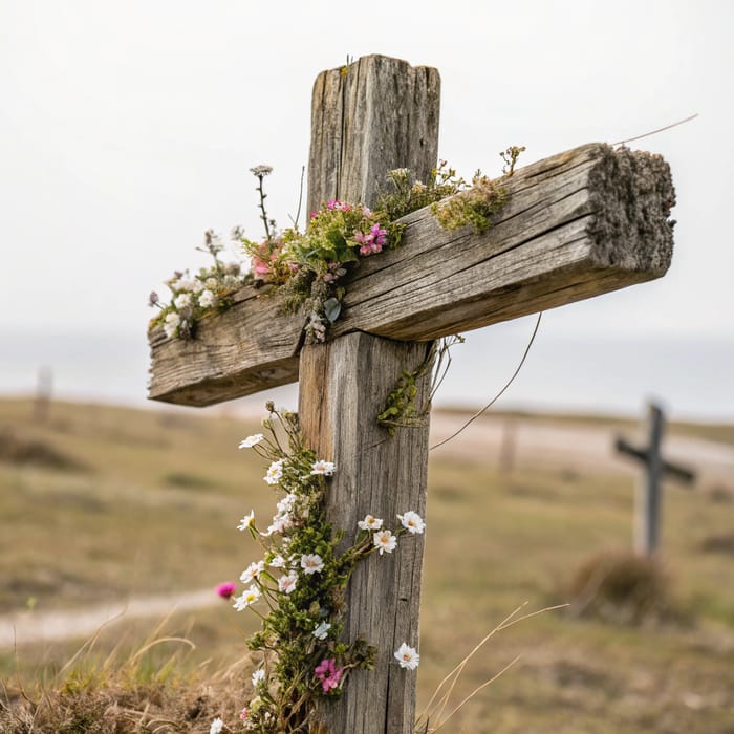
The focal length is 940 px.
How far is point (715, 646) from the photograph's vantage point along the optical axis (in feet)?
31.4

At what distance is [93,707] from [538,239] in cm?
206

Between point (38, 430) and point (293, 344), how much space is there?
70.6ft

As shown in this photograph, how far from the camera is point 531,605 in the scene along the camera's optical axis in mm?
11211

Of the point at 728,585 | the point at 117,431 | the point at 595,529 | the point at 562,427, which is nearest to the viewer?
the point at 728,585

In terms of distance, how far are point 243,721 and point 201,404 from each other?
50.6 inches

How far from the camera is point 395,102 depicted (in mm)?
2797

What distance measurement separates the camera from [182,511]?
1484cm

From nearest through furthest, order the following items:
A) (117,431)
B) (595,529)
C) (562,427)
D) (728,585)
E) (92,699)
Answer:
1. (92,699)
2. (728,585)
3. (595,529)
4. (117,431)
5. (562,427)

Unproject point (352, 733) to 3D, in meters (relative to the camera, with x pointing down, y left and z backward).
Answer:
(1.01, 0.04, -2.57)

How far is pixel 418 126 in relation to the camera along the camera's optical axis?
2.84 meters

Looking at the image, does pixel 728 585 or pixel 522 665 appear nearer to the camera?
pixel 522 665

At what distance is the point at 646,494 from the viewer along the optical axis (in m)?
11.3

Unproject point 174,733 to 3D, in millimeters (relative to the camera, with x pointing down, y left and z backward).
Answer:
(1153, 605, -2943)

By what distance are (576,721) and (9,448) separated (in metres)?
13.3

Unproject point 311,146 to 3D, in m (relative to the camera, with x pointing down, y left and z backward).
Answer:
(-0.72, 0.18, -3.04)

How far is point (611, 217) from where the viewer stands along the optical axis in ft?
6.75

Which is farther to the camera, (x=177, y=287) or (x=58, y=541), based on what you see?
(x=58, y=541)

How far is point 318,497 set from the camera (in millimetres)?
2623

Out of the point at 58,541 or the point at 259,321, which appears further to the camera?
the point at 58,541

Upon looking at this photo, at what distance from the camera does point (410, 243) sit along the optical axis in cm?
252

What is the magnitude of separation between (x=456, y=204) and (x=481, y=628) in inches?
316

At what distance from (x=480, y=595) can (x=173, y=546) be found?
4033 millimetres
